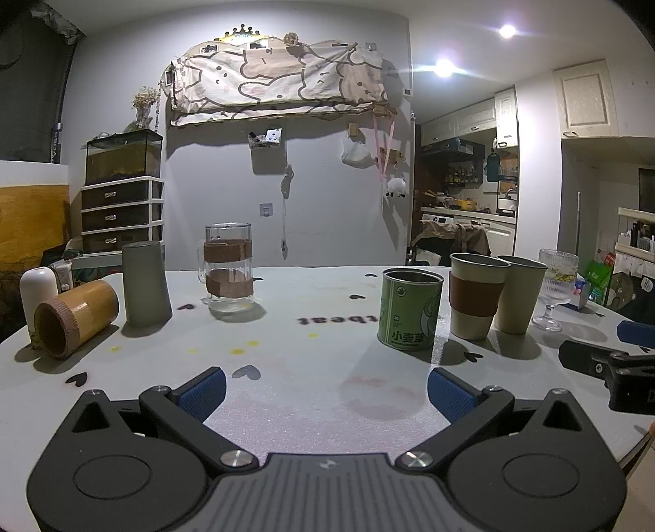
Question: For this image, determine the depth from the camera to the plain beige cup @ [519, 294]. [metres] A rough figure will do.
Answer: 0.36 m.

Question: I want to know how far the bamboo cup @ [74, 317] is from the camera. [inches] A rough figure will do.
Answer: The camera is 11 in from the bamboo cup @ [74, 317].

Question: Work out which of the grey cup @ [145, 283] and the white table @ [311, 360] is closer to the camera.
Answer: The white table.

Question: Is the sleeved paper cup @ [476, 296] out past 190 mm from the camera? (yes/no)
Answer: Yes

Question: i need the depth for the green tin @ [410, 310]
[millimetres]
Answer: It's 329 mm away.

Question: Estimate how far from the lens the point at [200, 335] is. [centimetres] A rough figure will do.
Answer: Maybe 36 cm.

